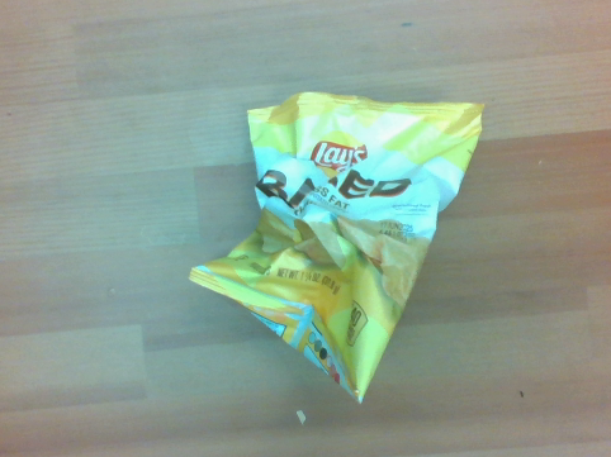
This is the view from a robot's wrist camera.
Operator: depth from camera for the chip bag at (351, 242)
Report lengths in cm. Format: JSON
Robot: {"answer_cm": 38.1}
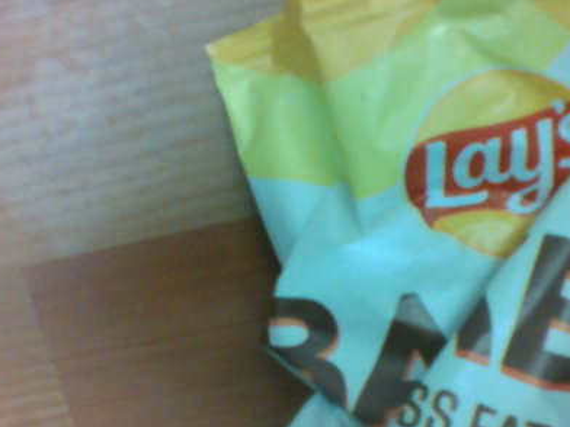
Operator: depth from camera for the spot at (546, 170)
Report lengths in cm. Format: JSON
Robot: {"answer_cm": 10.3}
